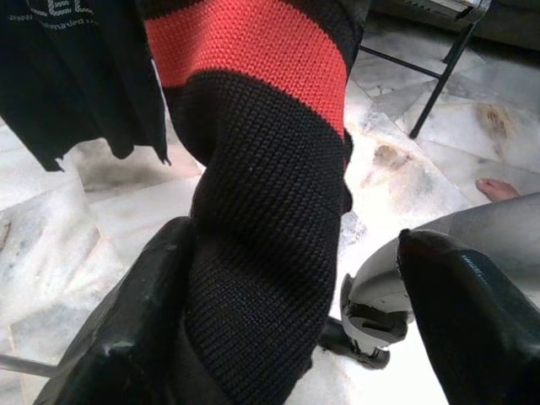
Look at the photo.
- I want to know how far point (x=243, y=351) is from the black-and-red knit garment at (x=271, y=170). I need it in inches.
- Approximately 1.5 in
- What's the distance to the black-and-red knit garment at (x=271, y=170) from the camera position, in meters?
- Approximately 0.072 m
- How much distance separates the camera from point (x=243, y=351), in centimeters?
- Approximately 6.9 cm
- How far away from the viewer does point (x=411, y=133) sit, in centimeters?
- Approximately 105.5 cm
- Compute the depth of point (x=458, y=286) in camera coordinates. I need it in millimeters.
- Approximately 74 mm
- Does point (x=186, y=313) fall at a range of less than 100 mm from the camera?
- Yes
